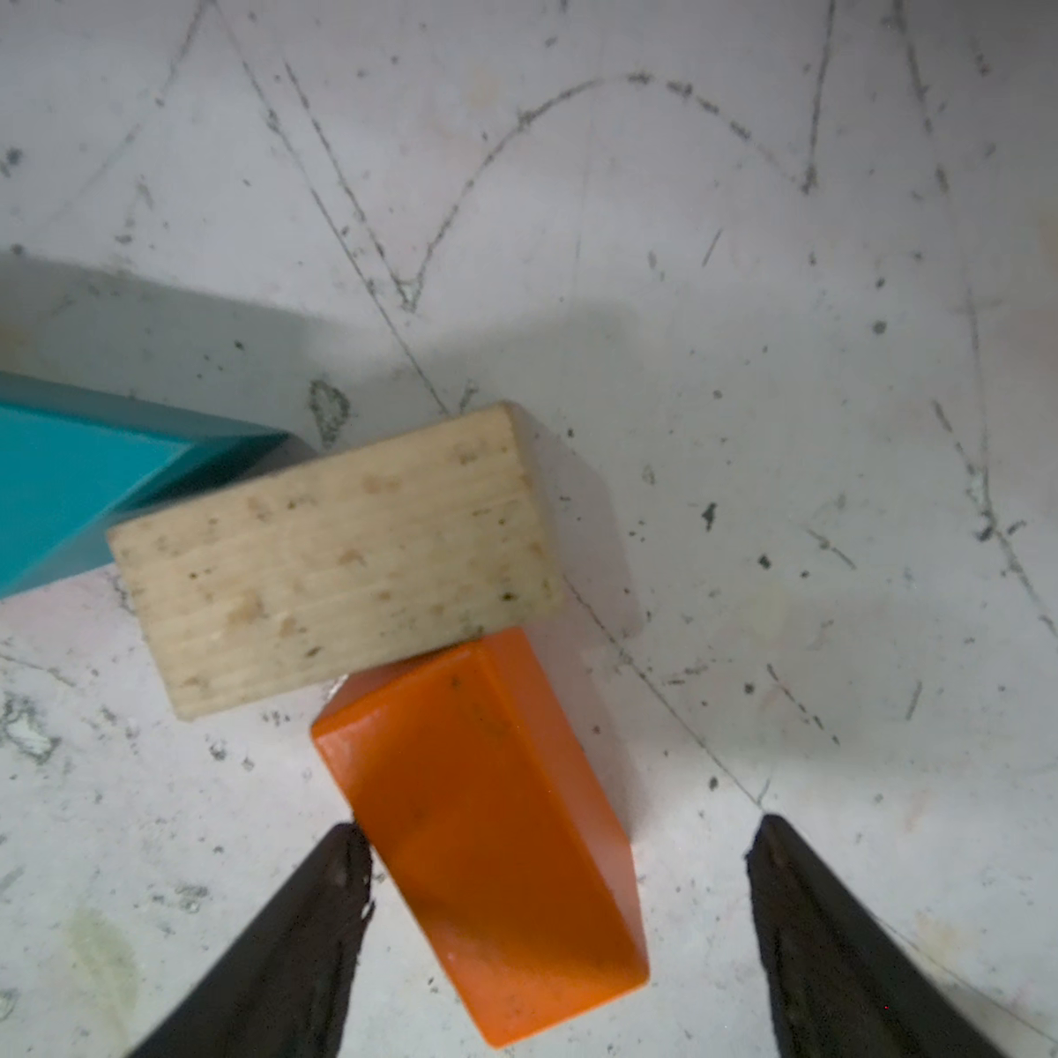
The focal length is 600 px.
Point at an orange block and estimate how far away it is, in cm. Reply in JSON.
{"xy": [473, 778], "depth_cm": 8.9}
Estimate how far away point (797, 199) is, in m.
0.103
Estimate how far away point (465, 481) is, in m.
0.082
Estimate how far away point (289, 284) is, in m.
0.106
